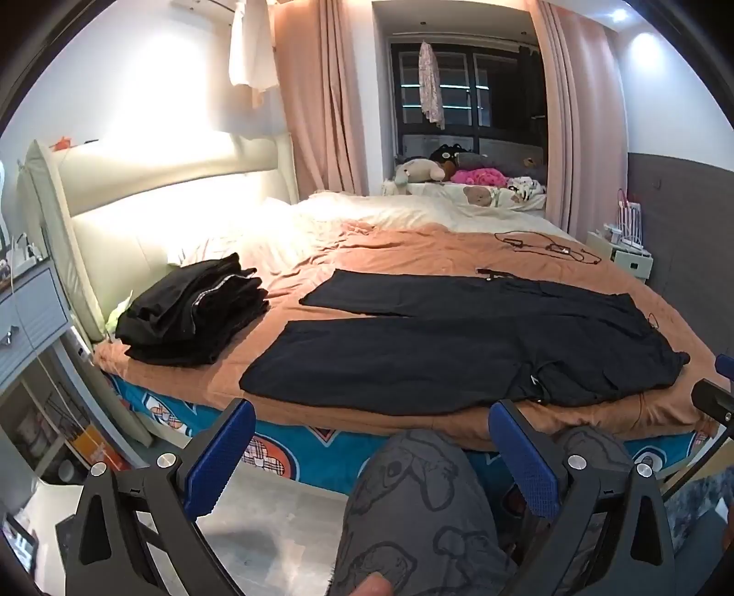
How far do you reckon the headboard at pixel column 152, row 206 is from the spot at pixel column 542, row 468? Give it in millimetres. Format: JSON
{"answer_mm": 1223}
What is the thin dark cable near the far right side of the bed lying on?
The cable is lying on the orange bedding.
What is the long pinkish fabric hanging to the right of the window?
It is a curtain.
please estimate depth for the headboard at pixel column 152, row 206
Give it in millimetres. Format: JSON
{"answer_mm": 780}
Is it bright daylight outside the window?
No, it looks dark outside the window.
